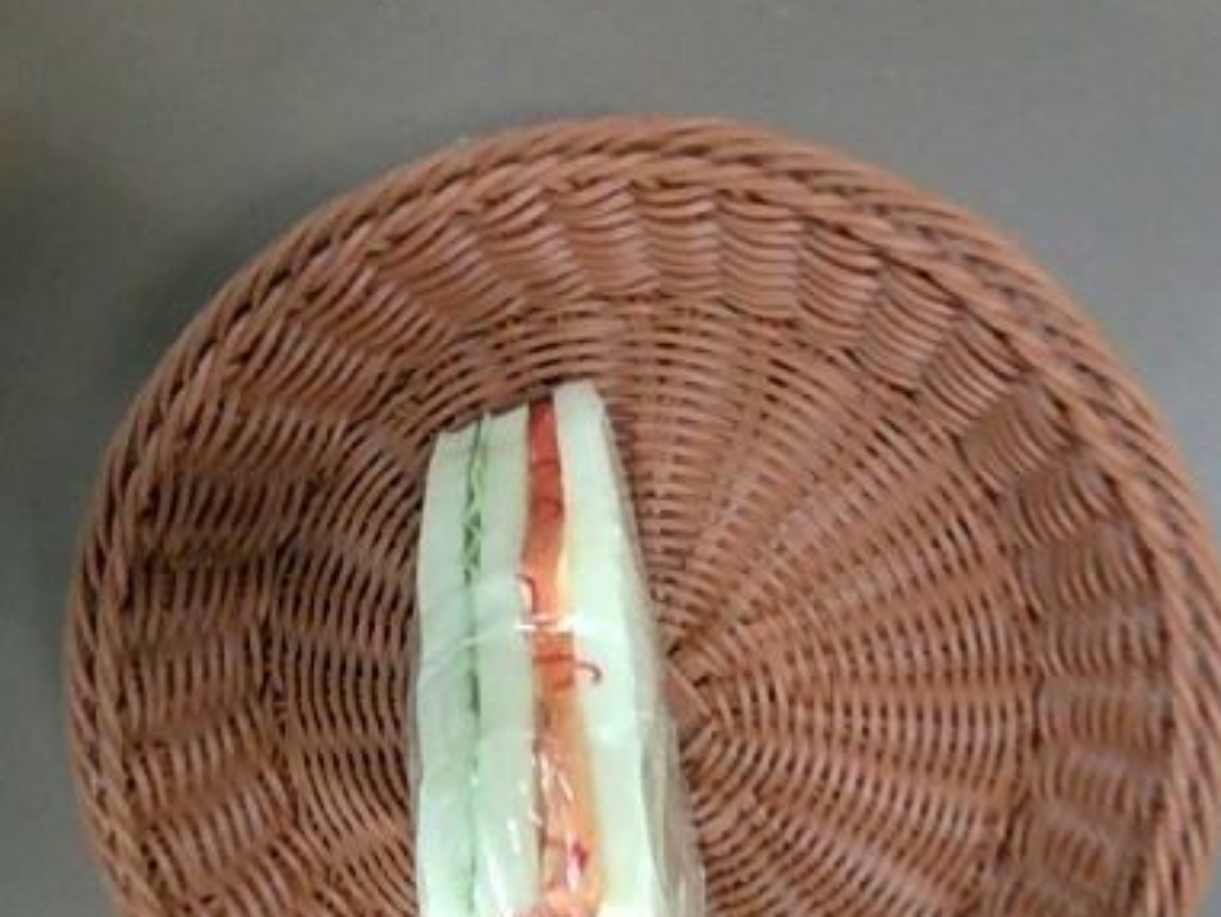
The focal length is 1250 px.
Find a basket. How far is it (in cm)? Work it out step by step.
Location: (982, 530)
Opposite edges: (122, 913), (1173, 459)
Apparent size = √((1173 - 122)² + (913 - 459)²) = 1145 px
Real size ≈ 29.3 cm
Depth = focal length × real size / apparent size = 1250 × 29.3 / 1145 = 32.0 cm
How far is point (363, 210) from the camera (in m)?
0.29
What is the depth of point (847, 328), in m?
0.32
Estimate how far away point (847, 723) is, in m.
0.34
